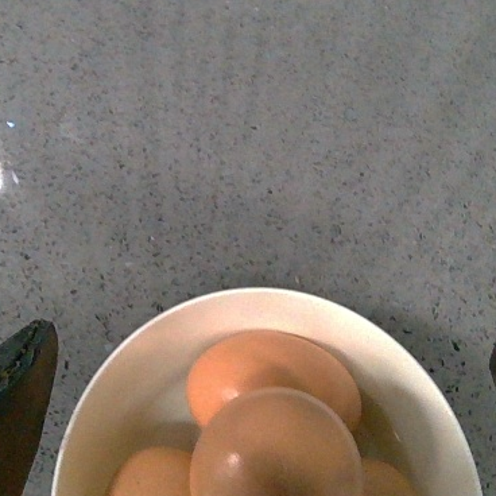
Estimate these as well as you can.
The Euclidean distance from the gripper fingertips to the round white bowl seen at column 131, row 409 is 8 centimeters.
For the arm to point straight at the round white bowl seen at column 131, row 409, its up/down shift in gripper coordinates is 6 centimeters down.
